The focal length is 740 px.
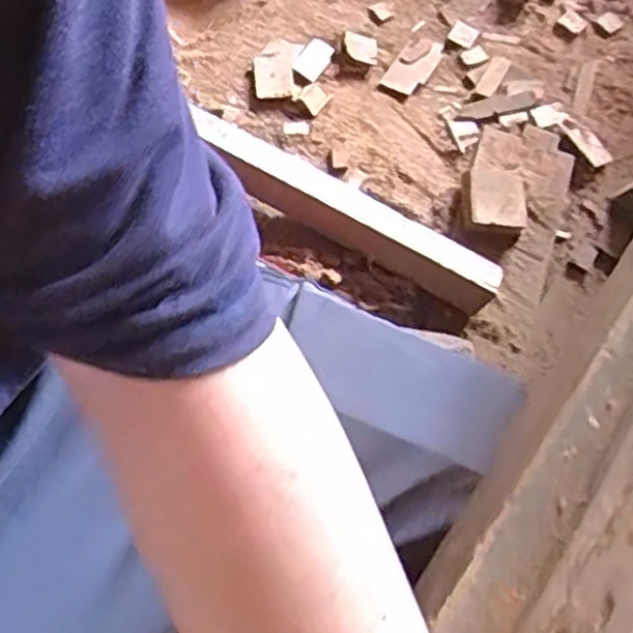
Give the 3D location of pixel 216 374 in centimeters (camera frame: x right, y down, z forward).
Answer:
(-3.3, 1.7, 23.7)

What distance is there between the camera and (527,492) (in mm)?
429

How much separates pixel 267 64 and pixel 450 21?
20.6 cm

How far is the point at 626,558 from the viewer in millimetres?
383

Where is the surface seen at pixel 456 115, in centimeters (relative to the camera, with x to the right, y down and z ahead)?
(13.8, -20.9, 78.0)

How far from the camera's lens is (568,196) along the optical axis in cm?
77.5

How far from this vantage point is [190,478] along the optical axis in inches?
9.82

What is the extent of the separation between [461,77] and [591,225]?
0.634 feet

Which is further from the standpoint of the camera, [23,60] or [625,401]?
[625,401]

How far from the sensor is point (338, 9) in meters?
0.80

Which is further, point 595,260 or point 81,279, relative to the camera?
point 595,260

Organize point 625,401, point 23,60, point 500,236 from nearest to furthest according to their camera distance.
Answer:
point 23,60 < point 625,401 < point 500,236

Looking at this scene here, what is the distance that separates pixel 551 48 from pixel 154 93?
70.5 centimetres

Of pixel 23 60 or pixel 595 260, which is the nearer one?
pixel 23 60

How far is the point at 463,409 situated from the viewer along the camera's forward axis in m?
0.49

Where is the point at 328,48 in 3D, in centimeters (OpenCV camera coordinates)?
(1.1, -29.1, 78.5)

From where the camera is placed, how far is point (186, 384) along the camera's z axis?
0.774 ft

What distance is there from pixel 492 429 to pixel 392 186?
0.33m

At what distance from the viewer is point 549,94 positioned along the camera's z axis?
0.79m

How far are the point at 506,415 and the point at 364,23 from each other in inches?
19.44

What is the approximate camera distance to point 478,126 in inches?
30.57

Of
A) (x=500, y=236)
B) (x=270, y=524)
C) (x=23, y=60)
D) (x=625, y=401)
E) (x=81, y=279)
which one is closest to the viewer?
(x=23, y=60)

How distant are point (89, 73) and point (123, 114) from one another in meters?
0.01
